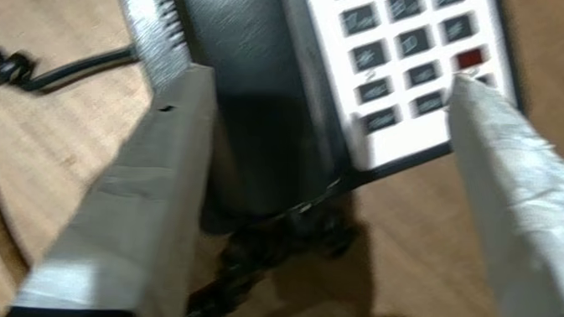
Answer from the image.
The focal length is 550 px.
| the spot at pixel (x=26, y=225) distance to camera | 0.243 metres |
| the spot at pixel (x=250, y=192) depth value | 0.203 metres |
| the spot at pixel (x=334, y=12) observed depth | 0.195 metres |
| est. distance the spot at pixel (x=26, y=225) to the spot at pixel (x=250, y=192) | 0.110 metres |
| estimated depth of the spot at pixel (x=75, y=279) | 0.083 metres |
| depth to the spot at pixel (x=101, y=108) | 0.245 metres |
